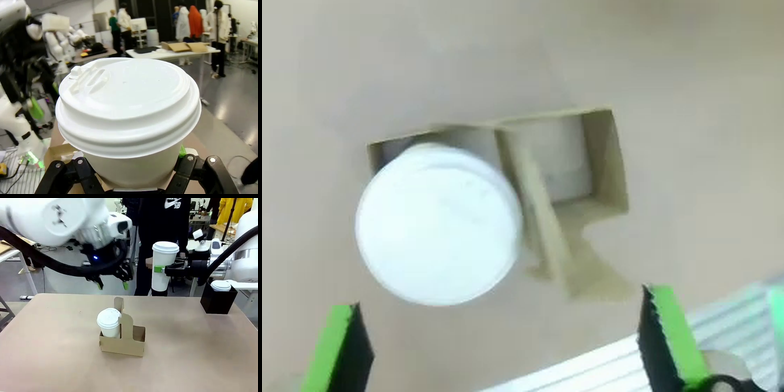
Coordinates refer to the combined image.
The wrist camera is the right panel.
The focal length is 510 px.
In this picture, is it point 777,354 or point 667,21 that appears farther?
point 777,354

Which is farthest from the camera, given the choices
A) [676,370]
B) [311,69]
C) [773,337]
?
[773,337]

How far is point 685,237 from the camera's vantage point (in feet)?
1.611

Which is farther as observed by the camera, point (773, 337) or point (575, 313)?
point (773, 337)

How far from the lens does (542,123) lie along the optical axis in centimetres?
44.7

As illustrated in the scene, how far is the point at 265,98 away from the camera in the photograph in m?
0.399

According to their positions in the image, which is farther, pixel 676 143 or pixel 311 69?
pixel 676 143

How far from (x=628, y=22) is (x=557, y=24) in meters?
0.069

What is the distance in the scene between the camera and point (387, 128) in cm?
42.3

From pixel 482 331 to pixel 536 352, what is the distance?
0.059 meters

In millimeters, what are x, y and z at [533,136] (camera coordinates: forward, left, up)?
(447, -10, 53)

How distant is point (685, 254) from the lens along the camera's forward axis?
0.494 m

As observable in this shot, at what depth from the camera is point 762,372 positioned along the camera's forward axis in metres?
0.733

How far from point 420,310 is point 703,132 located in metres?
0.321

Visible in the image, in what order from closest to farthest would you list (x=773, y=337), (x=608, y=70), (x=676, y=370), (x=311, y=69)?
(x=676, y=370), (x=311, y=69), (x=608, y=70), (x=773, y=337)

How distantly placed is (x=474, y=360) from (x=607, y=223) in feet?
0.596

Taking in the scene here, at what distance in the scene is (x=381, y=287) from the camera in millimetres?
441

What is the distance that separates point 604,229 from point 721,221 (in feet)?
0.431

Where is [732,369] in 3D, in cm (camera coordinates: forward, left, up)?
(11.0, -5.0, -4.1)

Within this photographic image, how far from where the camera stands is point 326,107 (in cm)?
41.1

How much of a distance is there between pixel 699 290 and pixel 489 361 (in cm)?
22.6

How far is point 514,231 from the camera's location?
259mm

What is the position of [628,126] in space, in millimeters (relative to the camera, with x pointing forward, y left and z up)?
(464, -100, 64)
